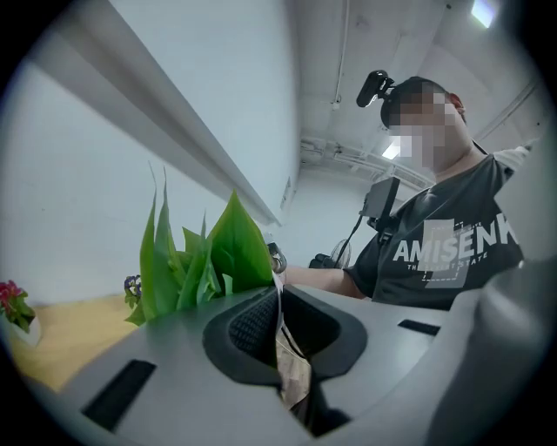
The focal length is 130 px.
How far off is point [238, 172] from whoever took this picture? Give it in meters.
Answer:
0.74
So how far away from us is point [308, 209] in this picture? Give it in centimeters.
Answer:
277
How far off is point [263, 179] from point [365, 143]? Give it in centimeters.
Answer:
210
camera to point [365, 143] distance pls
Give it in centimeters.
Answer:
187
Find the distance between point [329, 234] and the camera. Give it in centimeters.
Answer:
256
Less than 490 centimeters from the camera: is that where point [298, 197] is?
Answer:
yep
